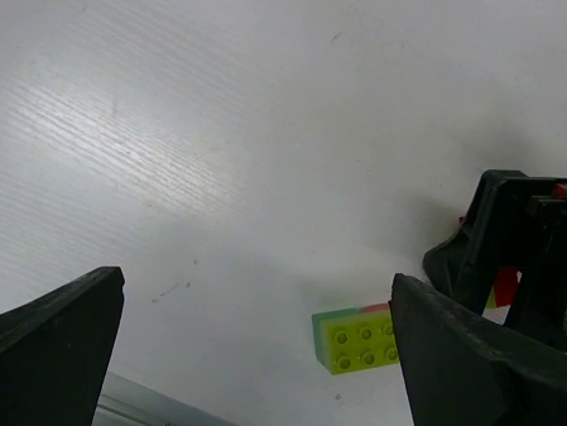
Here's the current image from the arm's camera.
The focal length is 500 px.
How far must you still advance to be level with the yellow-green lego?
1: 9.6 cm
2: 6.2 cm
Answer:
2
In image terms, is the yellow-green lego left of the end effector?
1: No
2: Yes
Answer:
1
